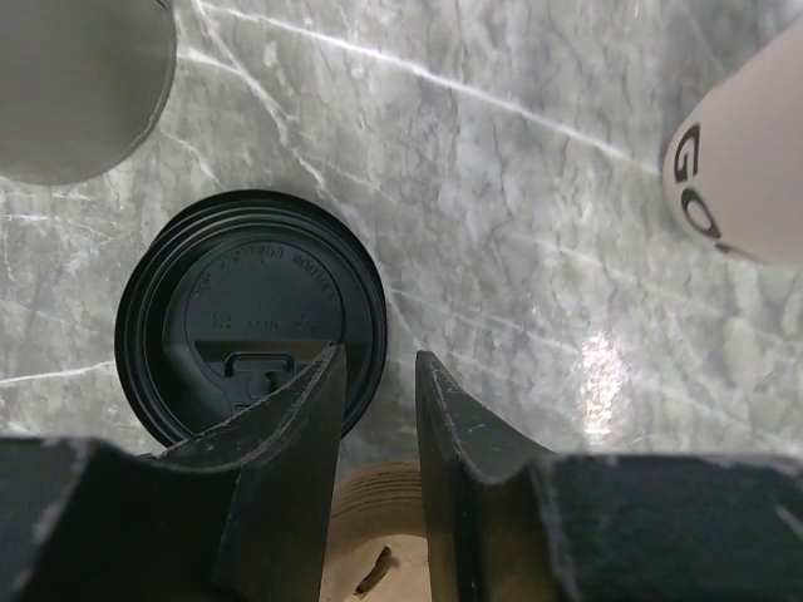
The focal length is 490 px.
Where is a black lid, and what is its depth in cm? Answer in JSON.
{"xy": [255, 279], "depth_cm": 17.3}
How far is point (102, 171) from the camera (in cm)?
19.1
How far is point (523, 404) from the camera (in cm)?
19.2
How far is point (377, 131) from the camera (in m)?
0.186
